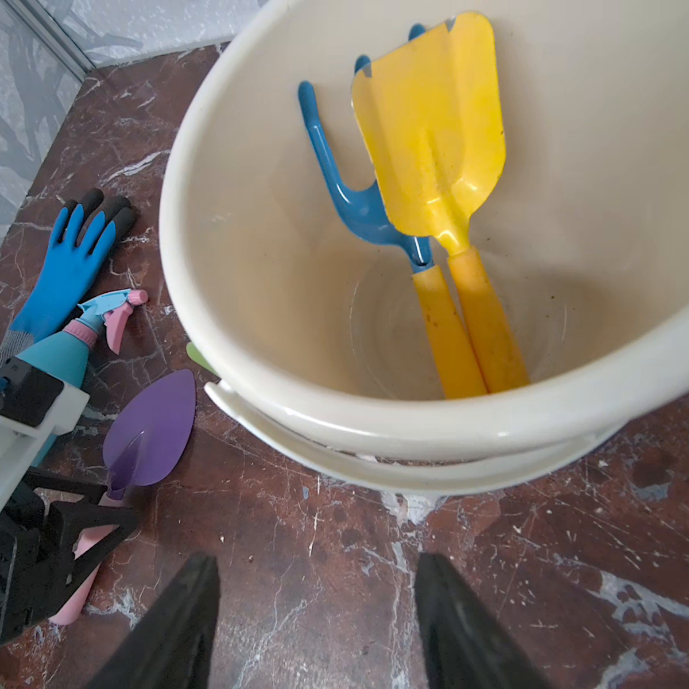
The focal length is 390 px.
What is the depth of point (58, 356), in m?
0.39
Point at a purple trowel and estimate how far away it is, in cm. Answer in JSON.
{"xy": [149, 434], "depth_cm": 33.5}
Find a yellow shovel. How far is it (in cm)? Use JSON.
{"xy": [425, 94], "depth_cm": 19.0}
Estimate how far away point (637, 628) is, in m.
0.20
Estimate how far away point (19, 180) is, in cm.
64.2
